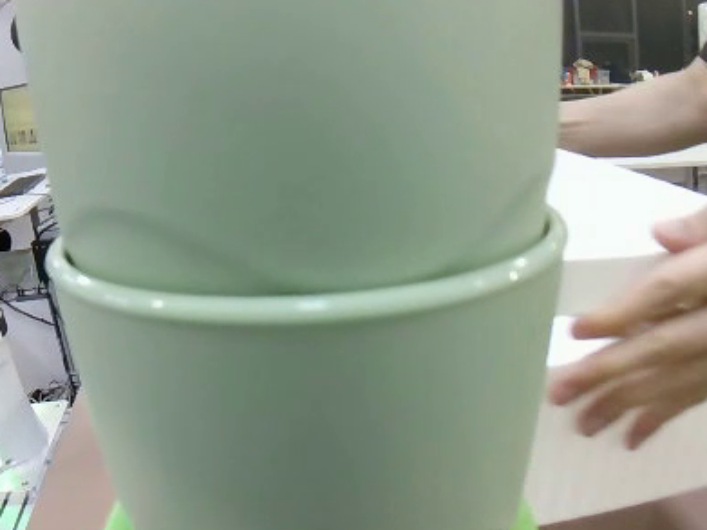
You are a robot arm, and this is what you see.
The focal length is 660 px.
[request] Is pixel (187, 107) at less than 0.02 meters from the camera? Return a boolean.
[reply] false
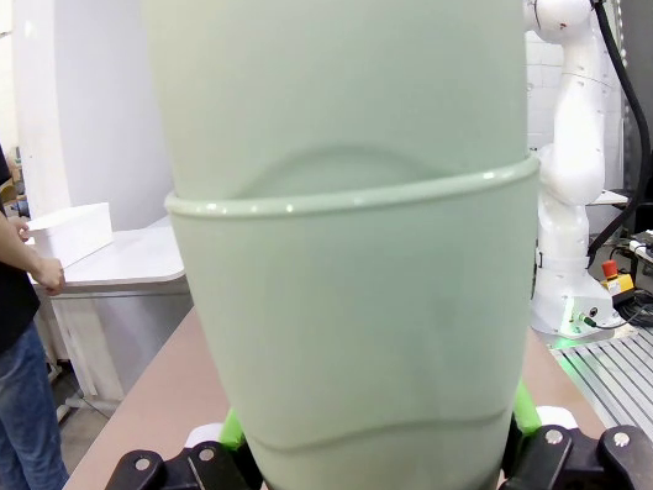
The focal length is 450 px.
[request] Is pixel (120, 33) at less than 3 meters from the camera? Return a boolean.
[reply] true
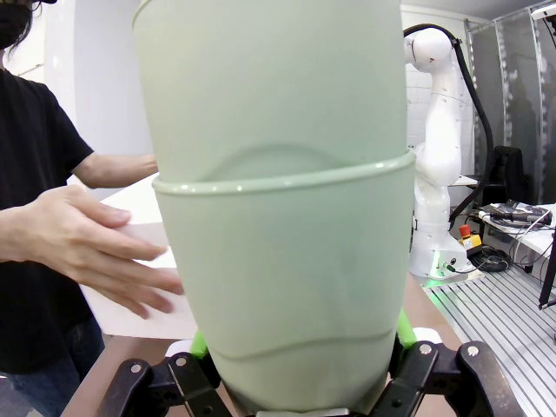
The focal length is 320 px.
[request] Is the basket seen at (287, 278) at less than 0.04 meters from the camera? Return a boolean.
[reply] false
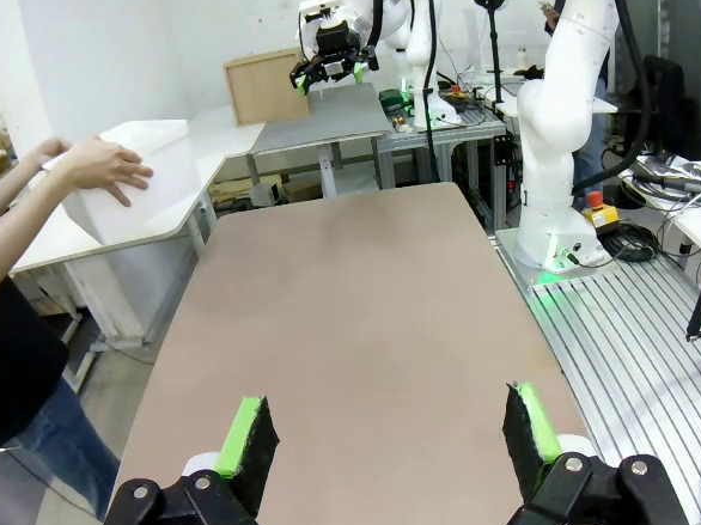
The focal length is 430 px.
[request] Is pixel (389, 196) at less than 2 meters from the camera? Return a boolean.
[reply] true
